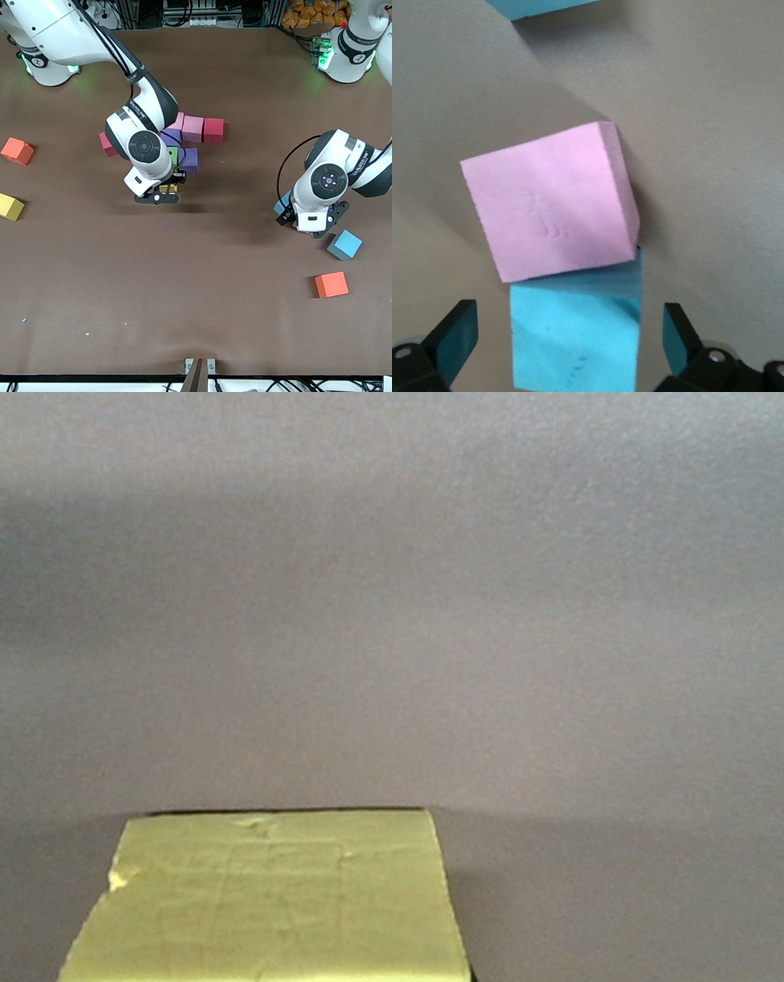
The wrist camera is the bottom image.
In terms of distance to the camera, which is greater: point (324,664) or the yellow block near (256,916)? Point (324,664)
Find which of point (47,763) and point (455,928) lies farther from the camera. Point (47,763)
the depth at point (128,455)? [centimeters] 14.5 centimetres
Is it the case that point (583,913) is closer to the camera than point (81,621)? No
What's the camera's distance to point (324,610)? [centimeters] 15.5 centimetres
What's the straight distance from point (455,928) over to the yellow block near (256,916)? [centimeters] 3.1 centimetres
